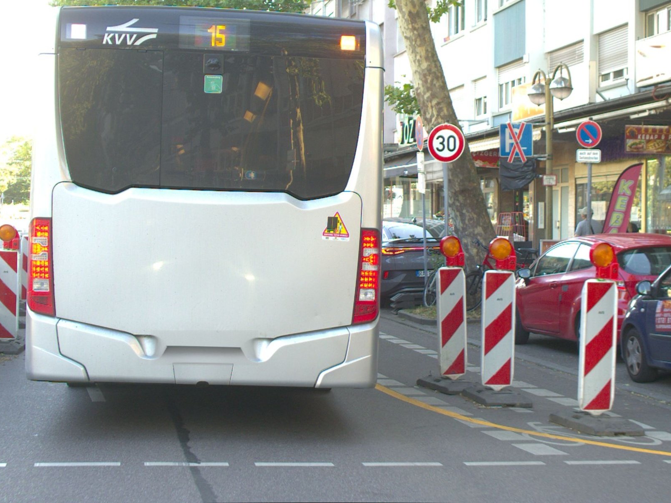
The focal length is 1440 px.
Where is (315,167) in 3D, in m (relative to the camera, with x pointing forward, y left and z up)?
(9.79, 0.14, 0.57)

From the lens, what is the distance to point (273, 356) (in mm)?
9850

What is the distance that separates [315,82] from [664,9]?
20555mm

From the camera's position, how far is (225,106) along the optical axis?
9746 mm

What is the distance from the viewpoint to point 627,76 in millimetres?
32157

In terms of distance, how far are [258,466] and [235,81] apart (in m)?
2.59

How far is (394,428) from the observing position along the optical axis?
443 inches

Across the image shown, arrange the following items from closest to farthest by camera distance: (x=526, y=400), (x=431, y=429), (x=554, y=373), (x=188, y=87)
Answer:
(x=188, y=87), (x=431, y=429), (x=526, y=400), (x=554, y=373)

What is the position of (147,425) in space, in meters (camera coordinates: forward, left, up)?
(10.97, 1.44, -1.32)

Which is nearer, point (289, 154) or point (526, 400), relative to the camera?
point (289, 154)

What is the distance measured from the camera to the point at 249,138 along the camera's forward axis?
9748 millimetres

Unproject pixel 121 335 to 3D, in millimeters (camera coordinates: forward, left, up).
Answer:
(9720, 1447, -565)

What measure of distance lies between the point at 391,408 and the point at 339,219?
301 cm

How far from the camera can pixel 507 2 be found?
39961mm

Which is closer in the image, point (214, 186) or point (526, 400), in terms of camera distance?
point (214, 186)

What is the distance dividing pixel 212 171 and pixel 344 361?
1.58 metres

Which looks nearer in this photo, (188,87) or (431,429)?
(188,87)

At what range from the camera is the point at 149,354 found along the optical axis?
32.1ft

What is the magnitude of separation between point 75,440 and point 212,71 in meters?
2.75

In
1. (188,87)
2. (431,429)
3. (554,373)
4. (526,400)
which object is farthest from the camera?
(554,373)

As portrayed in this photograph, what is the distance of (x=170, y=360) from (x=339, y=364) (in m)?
1.16

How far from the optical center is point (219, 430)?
10793 millimetres

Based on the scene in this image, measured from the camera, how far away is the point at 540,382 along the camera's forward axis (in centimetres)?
1494
